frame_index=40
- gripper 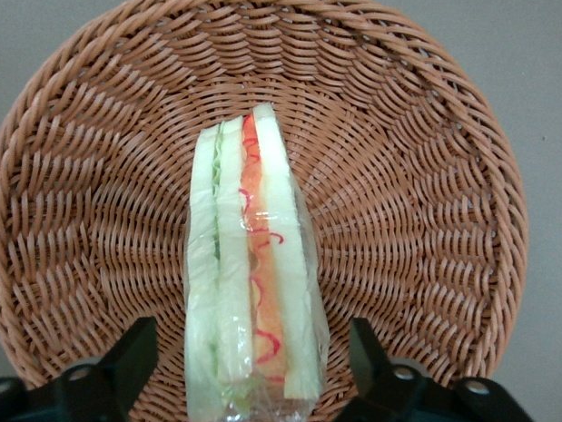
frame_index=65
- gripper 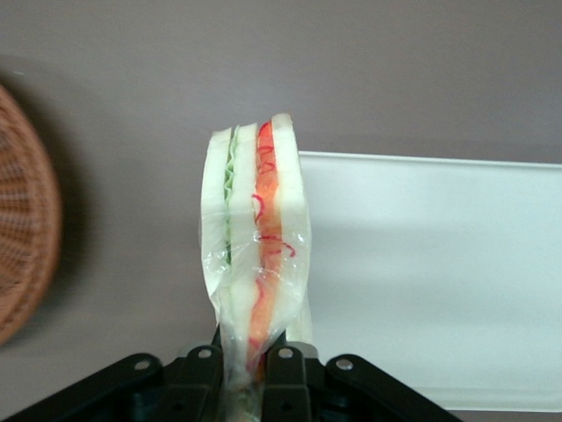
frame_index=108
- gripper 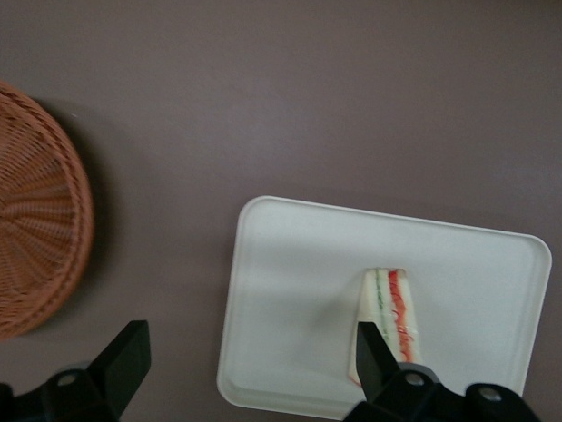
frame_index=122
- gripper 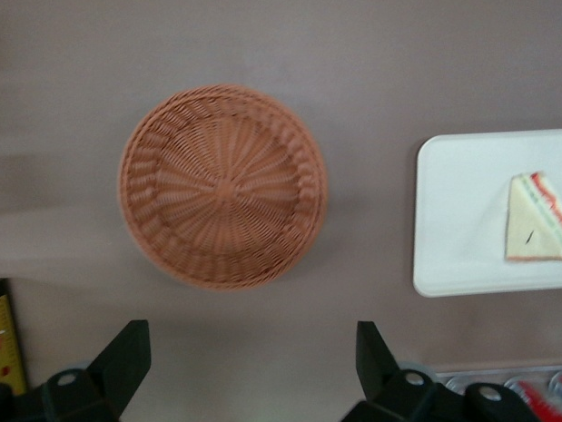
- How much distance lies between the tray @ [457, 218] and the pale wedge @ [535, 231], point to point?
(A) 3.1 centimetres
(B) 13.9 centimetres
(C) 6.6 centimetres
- B
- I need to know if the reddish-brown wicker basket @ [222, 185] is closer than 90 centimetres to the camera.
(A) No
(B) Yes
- B
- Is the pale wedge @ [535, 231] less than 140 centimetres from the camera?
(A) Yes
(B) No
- A
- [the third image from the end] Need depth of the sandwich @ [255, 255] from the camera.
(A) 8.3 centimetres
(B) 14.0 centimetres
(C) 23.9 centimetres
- B
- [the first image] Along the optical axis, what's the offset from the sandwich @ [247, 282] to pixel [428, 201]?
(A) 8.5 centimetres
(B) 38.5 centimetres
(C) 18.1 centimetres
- A
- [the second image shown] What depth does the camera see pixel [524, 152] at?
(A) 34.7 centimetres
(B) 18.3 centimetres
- A
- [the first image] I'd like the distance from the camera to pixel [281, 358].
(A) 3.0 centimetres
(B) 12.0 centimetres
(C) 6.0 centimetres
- B
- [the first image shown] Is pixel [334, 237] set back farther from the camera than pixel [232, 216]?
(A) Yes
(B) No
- A
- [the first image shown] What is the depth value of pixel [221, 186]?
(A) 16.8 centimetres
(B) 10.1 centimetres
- A
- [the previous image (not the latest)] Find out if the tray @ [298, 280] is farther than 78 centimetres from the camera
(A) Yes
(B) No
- B
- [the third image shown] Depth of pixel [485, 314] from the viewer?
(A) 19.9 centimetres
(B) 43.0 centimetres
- B
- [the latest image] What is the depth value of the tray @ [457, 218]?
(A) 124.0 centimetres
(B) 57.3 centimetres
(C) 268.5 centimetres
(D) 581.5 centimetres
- B
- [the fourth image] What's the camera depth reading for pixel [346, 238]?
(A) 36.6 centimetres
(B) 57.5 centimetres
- B
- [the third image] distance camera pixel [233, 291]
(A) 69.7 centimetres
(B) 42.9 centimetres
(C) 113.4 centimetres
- B
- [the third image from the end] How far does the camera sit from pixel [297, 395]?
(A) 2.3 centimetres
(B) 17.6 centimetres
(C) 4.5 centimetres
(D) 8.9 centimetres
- D
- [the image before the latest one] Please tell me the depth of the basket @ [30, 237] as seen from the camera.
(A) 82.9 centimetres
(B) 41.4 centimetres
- B
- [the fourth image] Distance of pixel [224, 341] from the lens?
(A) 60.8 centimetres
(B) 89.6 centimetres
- A
